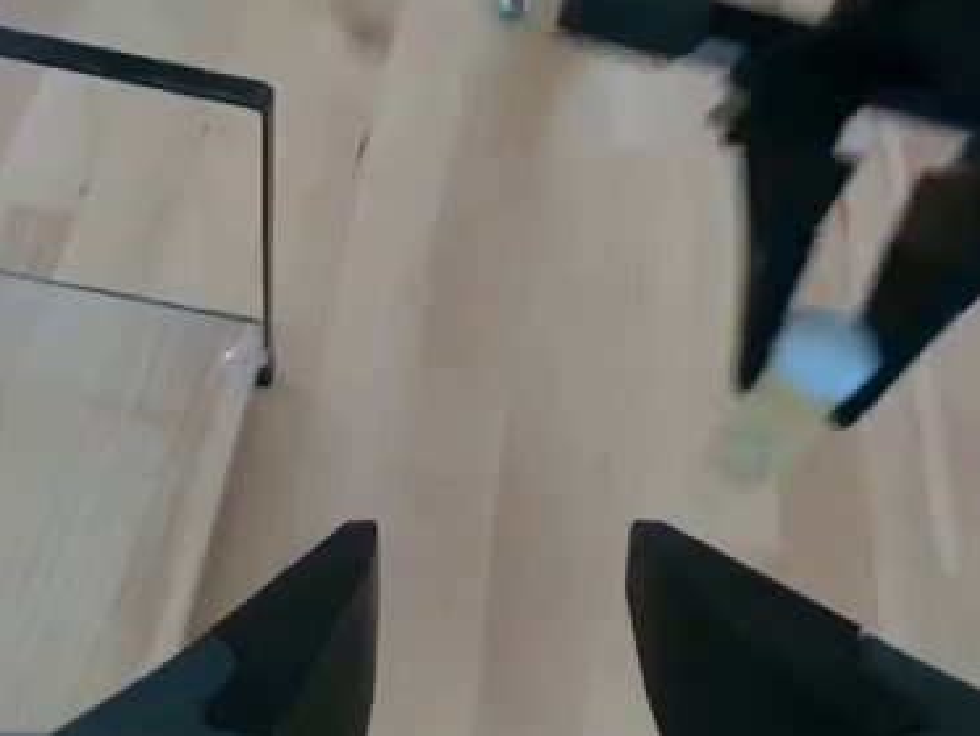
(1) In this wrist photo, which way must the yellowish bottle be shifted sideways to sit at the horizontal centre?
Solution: left
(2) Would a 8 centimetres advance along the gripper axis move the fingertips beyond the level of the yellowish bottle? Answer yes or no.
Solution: no
